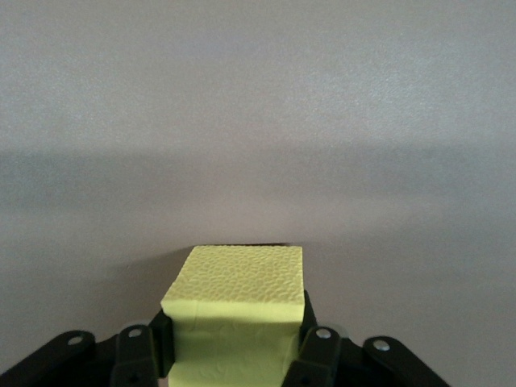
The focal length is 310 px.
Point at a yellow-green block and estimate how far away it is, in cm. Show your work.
Position in the image: (234, 302)
Endpoints: (170, 316), (302, 316)
Size in pixels = 302 − 170 = 132 px
True size ≈ 5.2 cm
Distance = focal length × true size ÷ size in pixels = 310 × 5.2 ÷ 132 = 12.2 cm
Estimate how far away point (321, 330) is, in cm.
11.7
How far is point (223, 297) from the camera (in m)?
0.12
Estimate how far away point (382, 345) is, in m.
0.11
